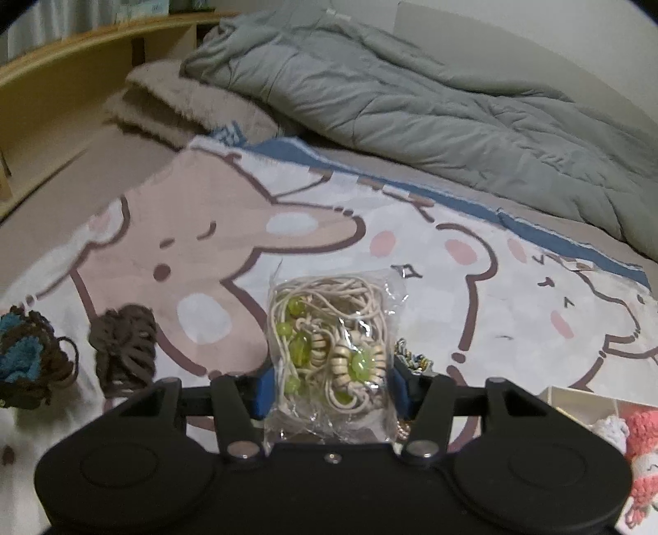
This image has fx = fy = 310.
Q1. What is the distance between the camera and the white tray at <576, 401> in millimetres?
A1. Around 203mm.

Q2. Between the fuzzy beige blanket at <185, 103> and the spot at pixel <233, 237>, what's closest to the camera?
A2. The spot at pixel <233, 237>.

Q3. Is distance camera to the grey duvet at <411, 91> smaller than 1000mm?
A3. Yes.

Q4. I want to know how far the spot at pixel <88, 246> is from the camera. Report lengths in millimetres.
A4. Around 303mm.

Q5. the spot at pixel <252, 431> or the spot at pixel <262, 296> nearer to camera
A5. The spot at pixel <252, 431>.

Q6. From the viewpoint of this shot, is the spot at pixel <355, 75> under 300mm away?
A6. No.

Q7. Estimate depth: the spot at pixel <133, 506>. Report lengths in millimetres.
A7. Around 32mm.

